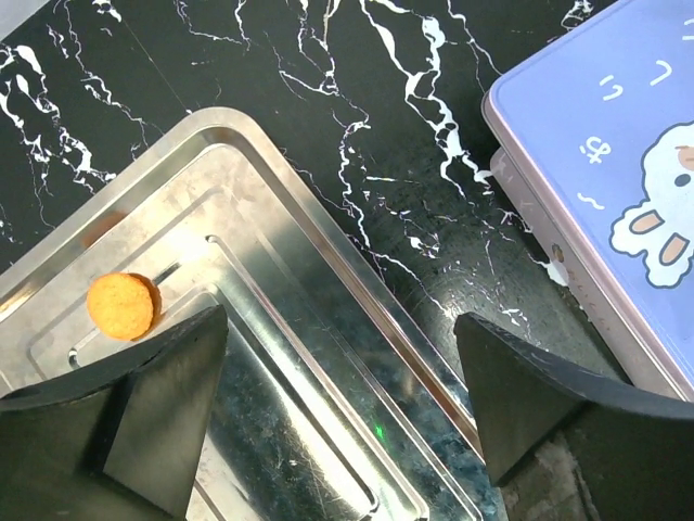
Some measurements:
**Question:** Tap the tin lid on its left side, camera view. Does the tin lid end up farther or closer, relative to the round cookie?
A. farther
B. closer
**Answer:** A

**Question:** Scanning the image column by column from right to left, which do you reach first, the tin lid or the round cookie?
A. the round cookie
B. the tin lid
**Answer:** B

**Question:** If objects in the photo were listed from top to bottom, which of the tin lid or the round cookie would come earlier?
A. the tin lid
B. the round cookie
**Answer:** A

